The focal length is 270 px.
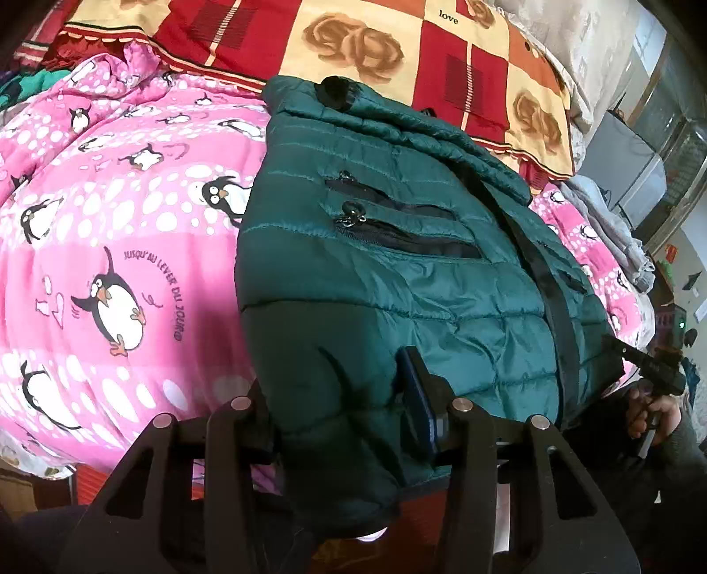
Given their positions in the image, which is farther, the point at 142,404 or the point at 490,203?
the point at 490,203

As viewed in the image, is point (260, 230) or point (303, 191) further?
point (303, 191)

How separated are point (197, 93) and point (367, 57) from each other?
328 mm

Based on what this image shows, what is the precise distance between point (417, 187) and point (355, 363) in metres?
0.170

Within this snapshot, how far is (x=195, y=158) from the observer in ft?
0.548

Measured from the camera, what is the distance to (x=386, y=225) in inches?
6.25

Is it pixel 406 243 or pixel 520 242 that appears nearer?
pixel 406 243

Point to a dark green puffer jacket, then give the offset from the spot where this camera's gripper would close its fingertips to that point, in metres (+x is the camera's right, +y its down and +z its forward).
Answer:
[397, 274], offset (0.025, -0.042, 0.008)

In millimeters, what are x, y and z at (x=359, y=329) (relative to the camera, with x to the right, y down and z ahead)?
(4, 15, 104)

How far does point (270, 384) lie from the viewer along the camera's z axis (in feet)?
0.265

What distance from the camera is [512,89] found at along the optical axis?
1.551 feet

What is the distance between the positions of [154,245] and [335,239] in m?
0.100

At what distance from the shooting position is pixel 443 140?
11.45 inches

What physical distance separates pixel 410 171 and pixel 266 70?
374mm

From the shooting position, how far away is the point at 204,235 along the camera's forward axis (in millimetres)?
133

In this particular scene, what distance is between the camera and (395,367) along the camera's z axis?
0.340 feet

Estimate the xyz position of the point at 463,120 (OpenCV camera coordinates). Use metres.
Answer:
(0.255, -0.380, 0.490)

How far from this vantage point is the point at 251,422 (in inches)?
2.81

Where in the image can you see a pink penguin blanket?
[110,247]
